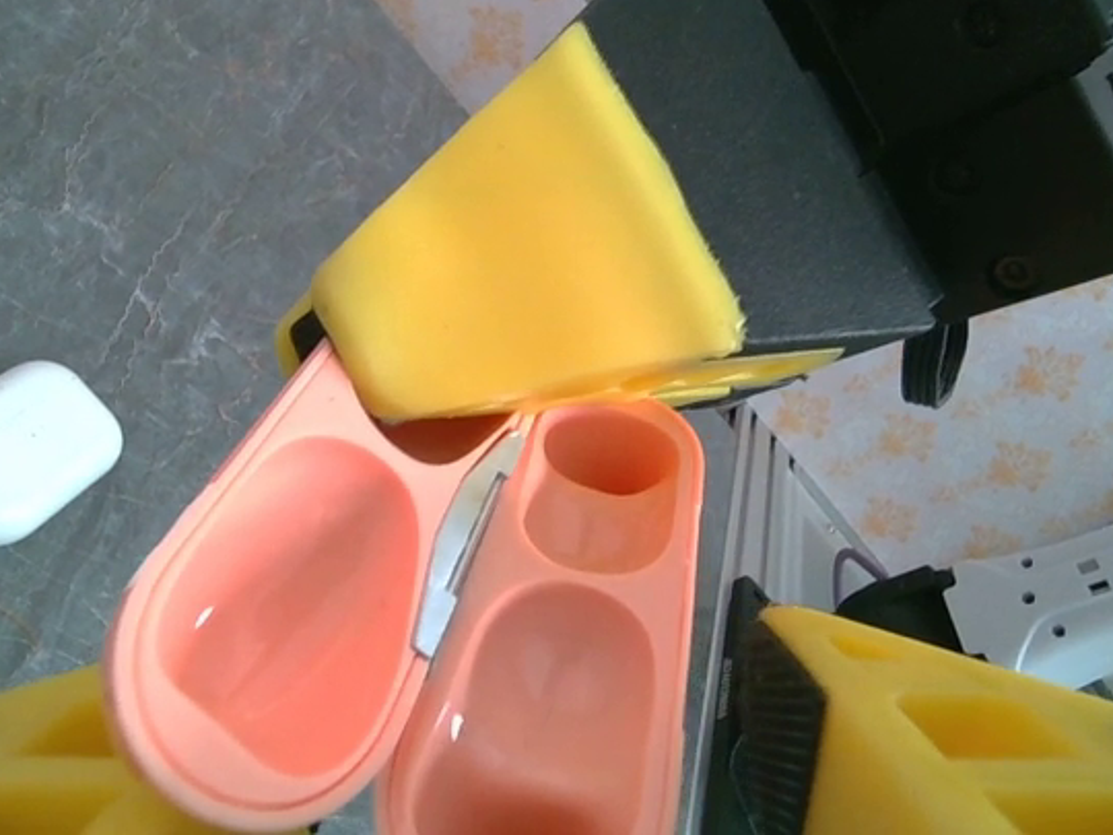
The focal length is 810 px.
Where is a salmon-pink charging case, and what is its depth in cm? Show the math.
Pixel: (283, 627)
Edge pixels: (134, 577), (689, 619)
Size in pixels = sqrt((689 - 134)**2 + (619 - 577)**2) = 557 px
Real size ~ 4.5 cm
Distance from the camera = focal length * real size / size in pixels = 810 * 4.5 / 557 = 6.5 cm
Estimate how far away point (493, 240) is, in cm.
7.6
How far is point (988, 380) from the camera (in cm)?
67.5
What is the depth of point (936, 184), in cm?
10.8
